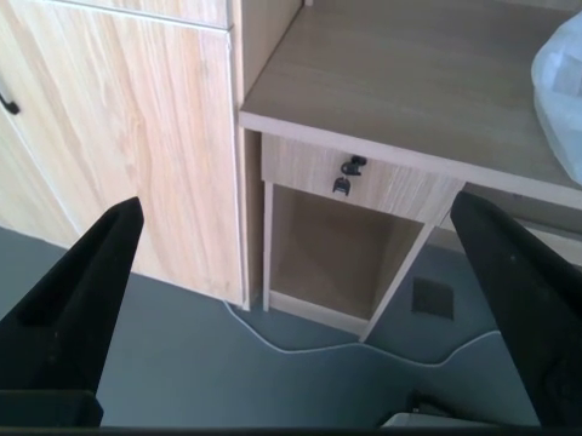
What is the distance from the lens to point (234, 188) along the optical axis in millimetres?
668

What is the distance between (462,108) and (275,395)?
2.559 ft

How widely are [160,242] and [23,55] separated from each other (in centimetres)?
46.5

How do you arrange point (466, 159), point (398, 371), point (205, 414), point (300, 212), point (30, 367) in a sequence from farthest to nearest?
point (300, 212) > point (398, 371) > point (205, 414) > point (466, 159) > point (30, 367)

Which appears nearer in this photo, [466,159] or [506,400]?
[466,159]

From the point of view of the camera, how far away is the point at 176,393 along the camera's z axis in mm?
958

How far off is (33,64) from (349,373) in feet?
3.15

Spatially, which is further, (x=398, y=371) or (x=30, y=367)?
(x=398, y=371)

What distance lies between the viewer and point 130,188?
29.82 inches

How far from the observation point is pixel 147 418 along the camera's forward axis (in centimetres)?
91.5

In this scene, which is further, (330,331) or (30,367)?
(330,331)

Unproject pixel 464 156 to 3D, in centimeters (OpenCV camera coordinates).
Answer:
(21.6, -7.6, 51.1)

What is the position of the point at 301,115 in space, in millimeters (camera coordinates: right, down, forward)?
(12, -139, 537)

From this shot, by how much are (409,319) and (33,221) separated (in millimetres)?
1090

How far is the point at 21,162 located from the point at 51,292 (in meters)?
0.92

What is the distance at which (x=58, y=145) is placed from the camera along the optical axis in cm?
72.1

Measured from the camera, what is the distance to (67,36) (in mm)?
520

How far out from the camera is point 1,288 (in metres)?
1.10

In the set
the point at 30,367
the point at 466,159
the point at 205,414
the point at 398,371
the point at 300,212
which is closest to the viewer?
the point at 30,367

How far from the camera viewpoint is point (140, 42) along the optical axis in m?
0.50

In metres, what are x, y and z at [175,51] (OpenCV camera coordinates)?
(-0.150, -0.214, 0.494)

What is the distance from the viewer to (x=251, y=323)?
42.98 inches

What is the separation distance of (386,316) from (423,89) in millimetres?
714
